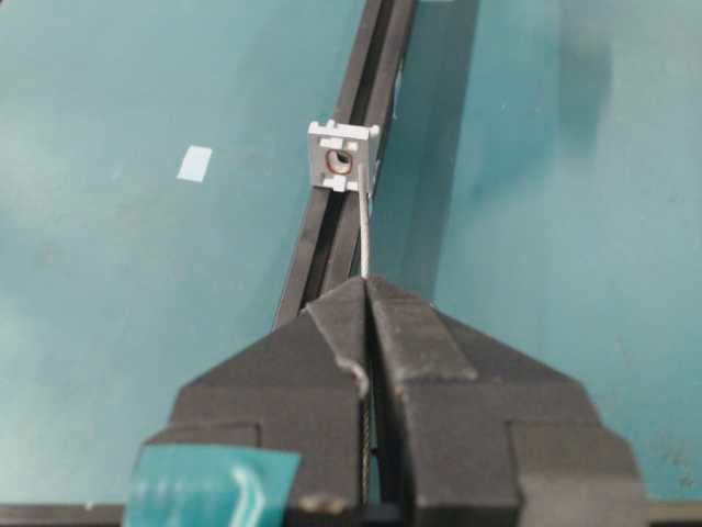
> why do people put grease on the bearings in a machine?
grease cuts down friction and wear so the parts turn smoothly.
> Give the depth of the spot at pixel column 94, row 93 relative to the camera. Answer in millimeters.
318 millimetres
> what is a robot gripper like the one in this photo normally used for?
grabbing and holding objects
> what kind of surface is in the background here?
it's a smooth blue-green surface with a bit of shine to it.
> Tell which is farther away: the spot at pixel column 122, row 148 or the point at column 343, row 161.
The spot at pixel column 122, row 148
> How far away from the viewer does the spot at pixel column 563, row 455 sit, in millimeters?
75 millimetres
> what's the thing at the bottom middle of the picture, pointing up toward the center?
it's a dark gripper with two jaws that come together at a point.
